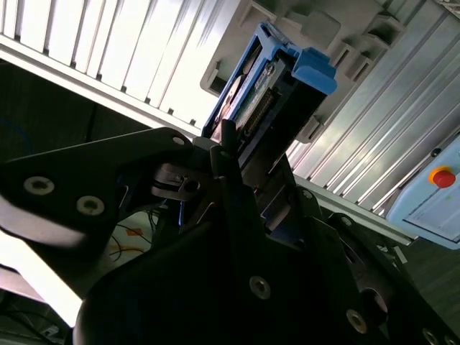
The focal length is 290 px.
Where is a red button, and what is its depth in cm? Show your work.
Location: (443, 179)
Endpoints: (438, 172), (451, 185)
Size in pixels = sqrt((451 - 438)^2 + (185 - 172)^2) = 18 px
Physical size ≈ 3.1 cm
Depth = focal length * physical size / size in pixels = 290 * 3.1 / 18 = 49.9 cm
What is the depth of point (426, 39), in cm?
40.0
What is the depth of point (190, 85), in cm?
44.2
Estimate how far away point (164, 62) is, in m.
0.424
